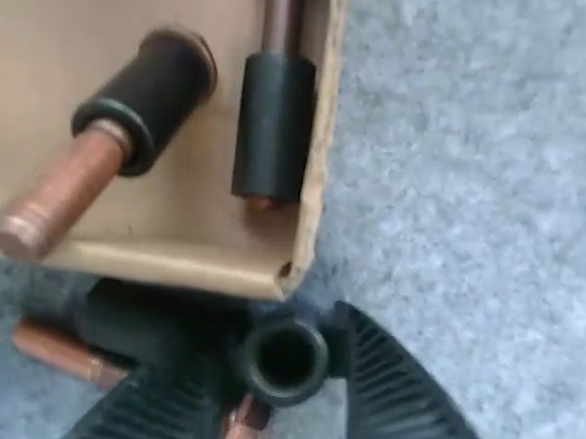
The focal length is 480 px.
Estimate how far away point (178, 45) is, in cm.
11.5
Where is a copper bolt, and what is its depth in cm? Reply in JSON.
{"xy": [33, 223], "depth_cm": 7.6}
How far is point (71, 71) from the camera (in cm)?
13.9
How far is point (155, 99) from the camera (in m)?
0.101
